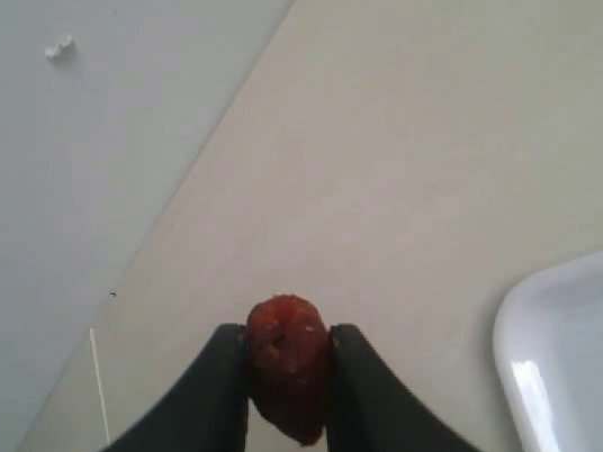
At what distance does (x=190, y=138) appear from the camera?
16.92 inches

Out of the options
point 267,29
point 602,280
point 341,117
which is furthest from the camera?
point 267,29

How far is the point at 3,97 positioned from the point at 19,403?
790 millimetres

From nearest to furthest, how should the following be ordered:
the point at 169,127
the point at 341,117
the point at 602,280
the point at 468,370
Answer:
1. the point at 602,280
2. the point at 468,370
3. the point at 341,117
4. the point at 169,127

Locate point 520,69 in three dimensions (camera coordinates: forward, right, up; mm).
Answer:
(213, 83, 60)

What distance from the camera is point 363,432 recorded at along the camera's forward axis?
0.080 m

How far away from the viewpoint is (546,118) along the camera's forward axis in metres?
0.205

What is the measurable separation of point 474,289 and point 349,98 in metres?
0.121

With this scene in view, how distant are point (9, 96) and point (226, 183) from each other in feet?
0.500

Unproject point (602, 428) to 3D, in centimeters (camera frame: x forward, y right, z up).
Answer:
(19.2, 10.1, -6.8)

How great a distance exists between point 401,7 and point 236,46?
5.06 inches

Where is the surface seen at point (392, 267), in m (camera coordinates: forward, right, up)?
(0.274, 0.044, -0.020)

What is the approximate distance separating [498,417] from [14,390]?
2.848ft

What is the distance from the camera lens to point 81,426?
800mm

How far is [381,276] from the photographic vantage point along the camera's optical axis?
0.280 meters

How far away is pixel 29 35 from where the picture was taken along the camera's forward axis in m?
0.299

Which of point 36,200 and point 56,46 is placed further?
point 36,200

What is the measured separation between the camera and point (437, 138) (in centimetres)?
24.8

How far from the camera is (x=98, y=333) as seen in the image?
2.354 ft

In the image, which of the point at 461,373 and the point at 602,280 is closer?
the point at 602,280

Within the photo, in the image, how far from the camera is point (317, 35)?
315 millimetres

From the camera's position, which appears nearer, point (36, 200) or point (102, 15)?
point (102, 15)

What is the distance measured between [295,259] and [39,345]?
0.558 metres
